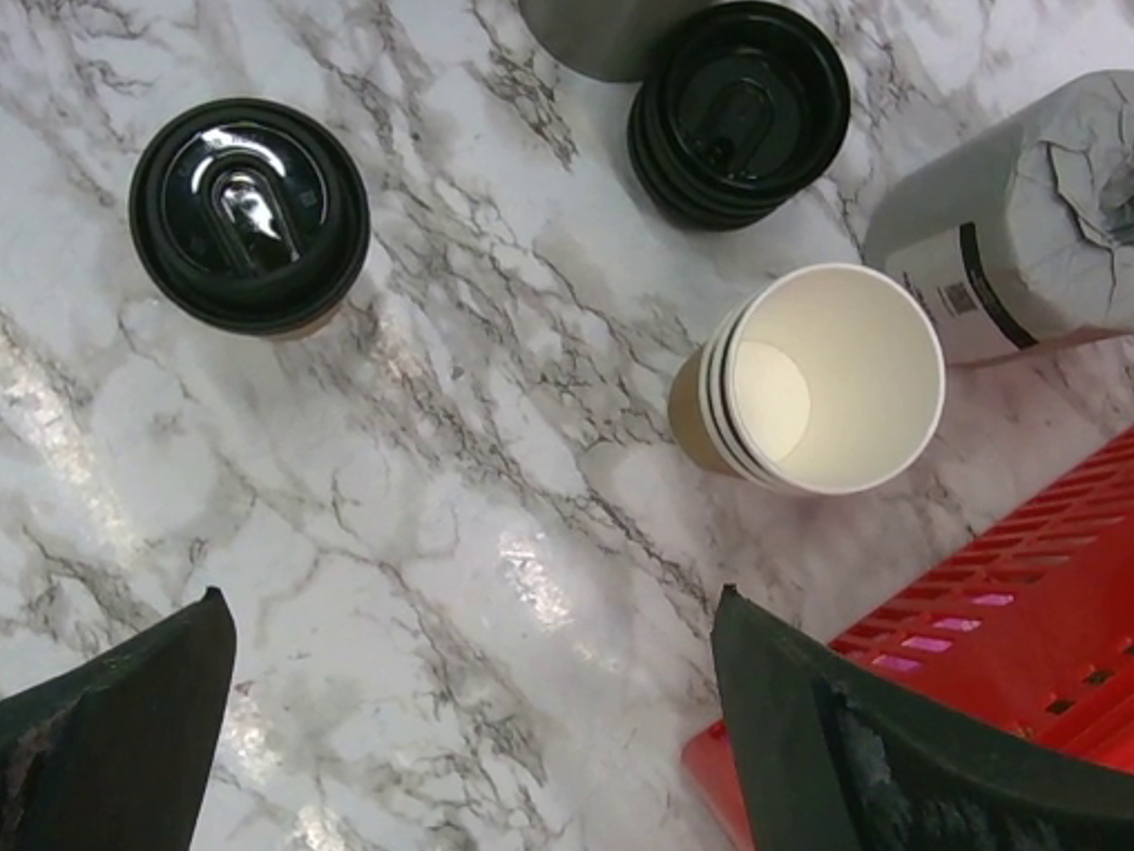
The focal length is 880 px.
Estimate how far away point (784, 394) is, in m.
0.417
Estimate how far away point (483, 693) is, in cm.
43.3
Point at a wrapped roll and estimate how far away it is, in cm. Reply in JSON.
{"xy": [1059, 208], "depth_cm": 34.8}
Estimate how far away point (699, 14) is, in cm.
38.8
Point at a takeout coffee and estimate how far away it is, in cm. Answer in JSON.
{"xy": [248, 213], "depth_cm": 31.9}
